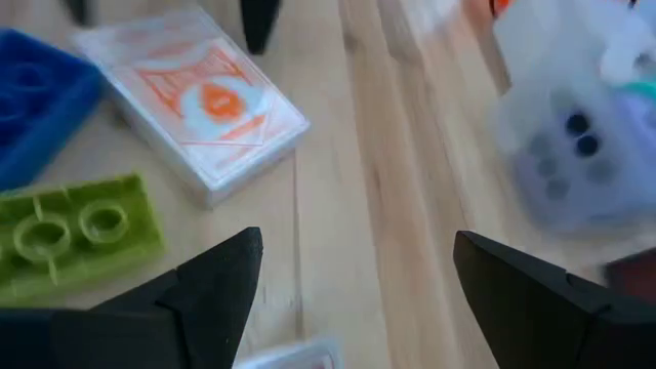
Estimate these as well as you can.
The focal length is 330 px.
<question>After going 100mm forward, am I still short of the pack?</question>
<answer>No</answer>
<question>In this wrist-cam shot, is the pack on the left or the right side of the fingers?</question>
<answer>Left</answer>
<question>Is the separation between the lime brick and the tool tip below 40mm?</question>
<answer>No</answer>
